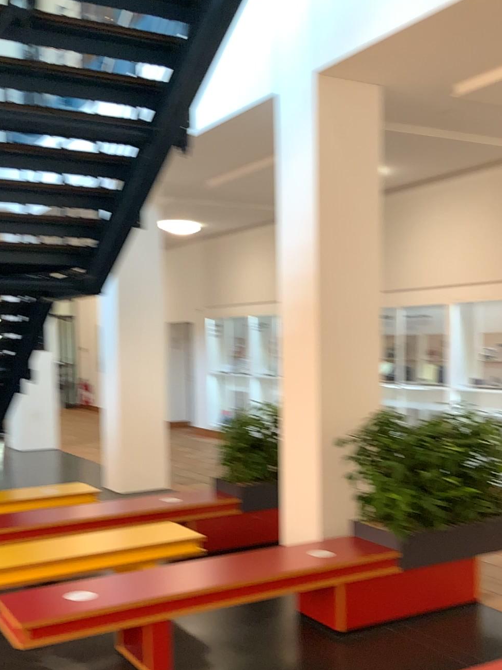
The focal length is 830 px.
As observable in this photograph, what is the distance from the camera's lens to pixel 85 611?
159 inches

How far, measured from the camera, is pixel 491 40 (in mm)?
4704

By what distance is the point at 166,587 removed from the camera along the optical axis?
431cm

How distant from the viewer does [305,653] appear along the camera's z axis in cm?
450

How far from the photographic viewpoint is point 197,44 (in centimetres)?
485

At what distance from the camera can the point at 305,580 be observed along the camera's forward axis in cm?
447

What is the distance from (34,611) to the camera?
4.04 metres
